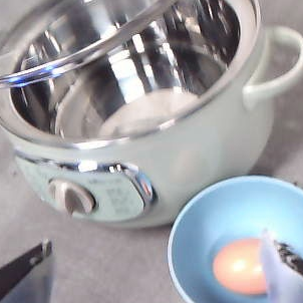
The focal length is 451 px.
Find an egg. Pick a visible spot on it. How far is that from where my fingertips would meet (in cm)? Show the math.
Where the fingertips would meet: pixel (161, 252), depth ≈ 13.4 cm
Egg: pixel (241, 266), depth ≈ 33.7 cm
Forward = object depth - fingertip depth = 33.7 - 13.4 = 20.3 cm
Right of the fingertips ≈ 6.0 cm
Down from the fingertips ≈ 5.0 cm
Straight-line distance = sqrt(forward^2 + right^2 + down^2) = sqrt(20.3^2 + 6.0^2 + 5.0^2) = 21.8 cm
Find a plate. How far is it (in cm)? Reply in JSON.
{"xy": [284, 217], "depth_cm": 36.2}
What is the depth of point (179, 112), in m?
0.310
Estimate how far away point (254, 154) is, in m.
0.391
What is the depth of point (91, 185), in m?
0.338
